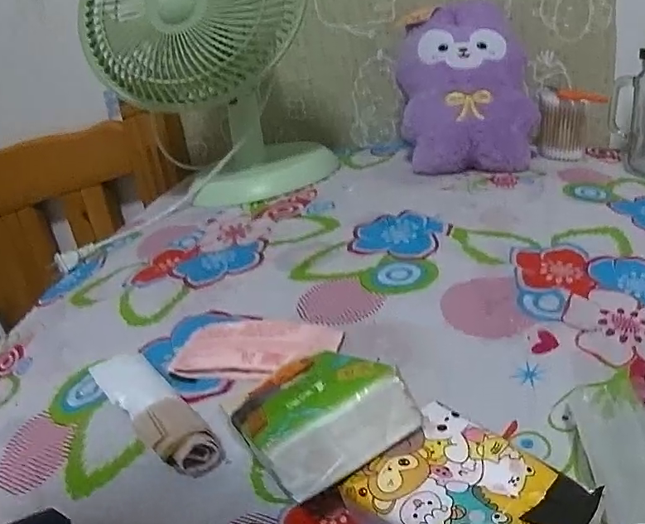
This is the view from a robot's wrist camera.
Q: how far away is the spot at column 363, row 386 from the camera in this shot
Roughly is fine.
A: About 0.16 m.
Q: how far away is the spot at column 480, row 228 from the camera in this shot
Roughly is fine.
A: About 0.37 m.
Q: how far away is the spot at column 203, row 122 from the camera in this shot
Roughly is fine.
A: About 0.70 m.
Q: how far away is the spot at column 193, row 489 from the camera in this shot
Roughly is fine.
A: About 0.19 m.
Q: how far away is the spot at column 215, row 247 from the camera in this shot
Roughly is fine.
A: About 0.42 m.
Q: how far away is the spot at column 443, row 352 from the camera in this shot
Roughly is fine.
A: About 0.24 m.
